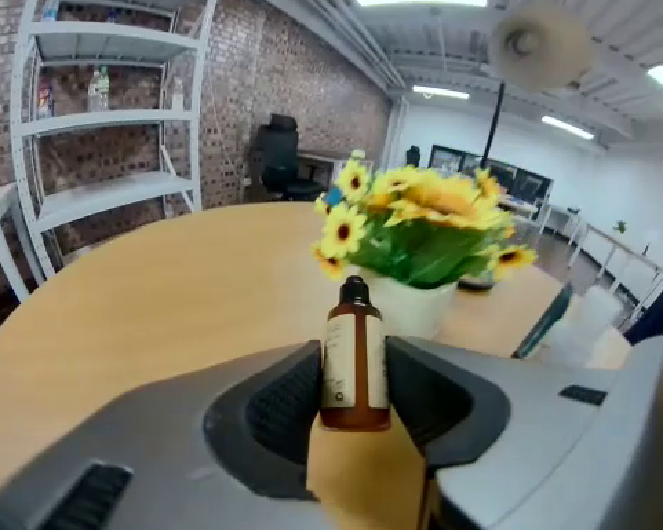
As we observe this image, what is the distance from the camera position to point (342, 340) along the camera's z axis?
0.348 feet

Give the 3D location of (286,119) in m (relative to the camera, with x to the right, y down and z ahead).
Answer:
(-0.500, -1.493, 1.815)

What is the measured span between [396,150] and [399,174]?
584.2 centimetres

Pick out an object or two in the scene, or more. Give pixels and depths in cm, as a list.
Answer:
- small brown bottle (353, 359): 10.1 cm

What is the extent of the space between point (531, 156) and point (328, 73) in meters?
5.03

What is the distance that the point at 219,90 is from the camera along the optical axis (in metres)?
1.39

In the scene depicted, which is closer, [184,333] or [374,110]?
[184,333]

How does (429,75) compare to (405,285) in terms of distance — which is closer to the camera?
(405,285)

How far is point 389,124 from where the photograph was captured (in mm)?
4670

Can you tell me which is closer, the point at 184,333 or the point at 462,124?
the point at 184,333

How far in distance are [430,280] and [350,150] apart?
14.089ft

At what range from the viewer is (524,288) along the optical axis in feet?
1.08

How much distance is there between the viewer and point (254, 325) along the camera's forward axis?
0.22m

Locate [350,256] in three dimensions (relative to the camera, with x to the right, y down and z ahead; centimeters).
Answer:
(1.5, -0.6, 16.2)

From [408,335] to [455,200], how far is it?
129 millimetres

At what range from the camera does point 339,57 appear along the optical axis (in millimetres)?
2306

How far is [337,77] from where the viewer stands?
98.67 inches

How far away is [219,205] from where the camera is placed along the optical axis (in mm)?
2009
